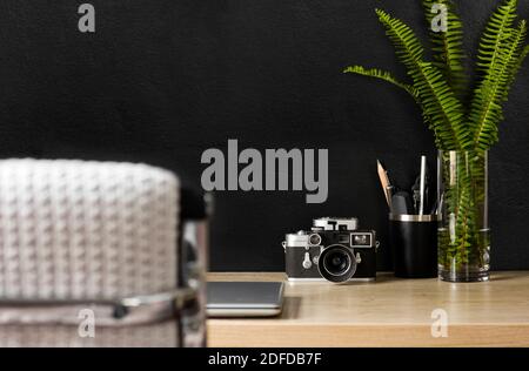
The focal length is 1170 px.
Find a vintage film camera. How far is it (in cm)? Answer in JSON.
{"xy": [332, 251], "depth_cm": 173.8}
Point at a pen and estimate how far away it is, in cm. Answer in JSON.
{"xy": [422, 187], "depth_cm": 181.6}
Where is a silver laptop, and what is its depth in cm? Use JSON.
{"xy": [245, 298], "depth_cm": 156.9}
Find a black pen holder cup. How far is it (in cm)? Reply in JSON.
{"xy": [414, 244], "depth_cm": 178.6}
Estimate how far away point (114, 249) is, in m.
1.072
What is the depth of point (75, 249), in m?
1.070
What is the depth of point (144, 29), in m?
1.873
